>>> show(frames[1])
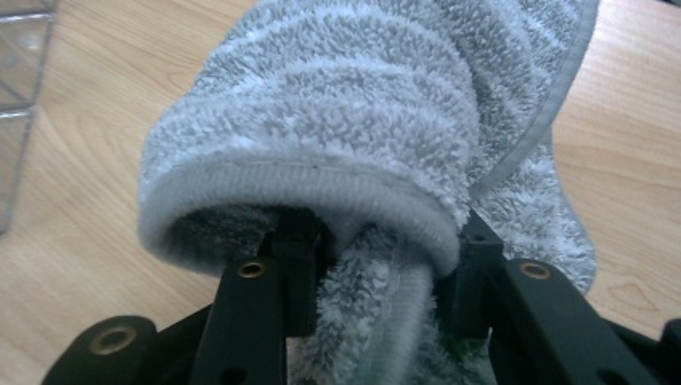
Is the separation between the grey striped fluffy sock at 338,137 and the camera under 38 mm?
no
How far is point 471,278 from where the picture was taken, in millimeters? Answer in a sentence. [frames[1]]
It's 74 mm away.
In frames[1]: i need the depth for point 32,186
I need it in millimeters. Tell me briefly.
Somewhere near 184 mm.
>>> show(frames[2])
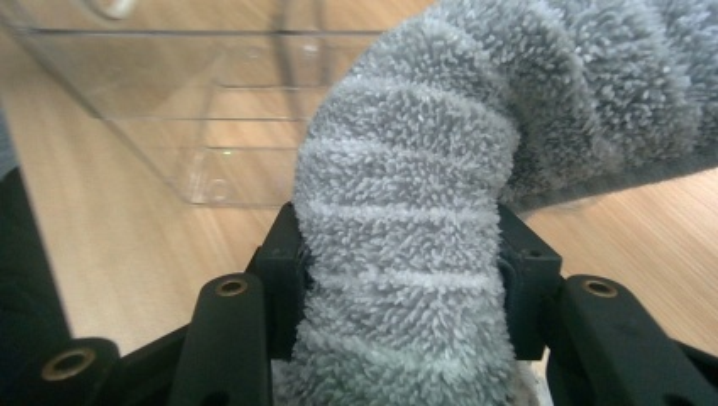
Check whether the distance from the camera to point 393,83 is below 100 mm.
yes
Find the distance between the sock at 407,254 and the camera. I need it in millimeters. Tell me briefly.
Depth: 69 mm.
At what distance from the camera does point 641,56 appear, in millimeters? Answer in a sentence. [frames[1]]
The camera is 220 mm from point 641,56.
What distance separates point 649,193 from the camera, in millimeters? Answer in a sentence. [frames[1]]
I'd estimate 183 mm.
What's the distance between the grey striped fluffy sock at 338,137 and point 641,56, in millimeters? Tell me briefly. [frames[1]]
259 mm
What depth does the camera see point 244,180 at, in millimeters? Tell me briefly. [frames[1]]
Close to 64 mm.
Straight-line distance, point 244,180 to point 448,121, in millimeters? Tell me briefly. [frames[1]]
About 43 mm apart.
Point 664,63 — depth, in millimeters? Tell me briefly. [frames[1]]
Depth: 218 mm.
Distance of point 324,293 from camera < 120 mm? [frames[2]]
yes
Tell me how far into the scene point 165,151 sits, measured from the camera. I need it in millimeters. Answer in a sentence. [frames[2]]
It's about 242 mm away.
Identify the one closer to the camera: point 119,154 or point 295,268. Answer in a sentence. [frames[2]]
The nearer one is point 295,268.
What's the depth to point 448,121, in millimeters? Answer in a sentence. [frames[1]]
The depth is 72 mm.
